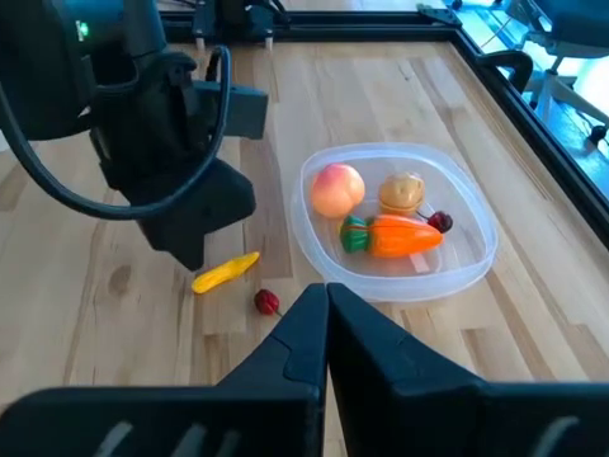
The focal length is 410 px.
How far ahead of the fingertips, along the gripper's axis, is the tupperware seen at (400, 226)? ~247 millimeters.
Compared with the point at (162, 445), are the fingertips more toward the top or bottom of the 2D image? Top.
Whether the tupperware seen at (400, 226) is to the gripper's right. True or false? True.
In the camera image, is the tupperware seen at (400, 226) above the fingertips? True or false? True.
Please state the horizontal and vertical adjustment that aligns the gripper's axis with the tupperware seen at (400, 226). Right by 87 millimeters, down by 69 millimeters.
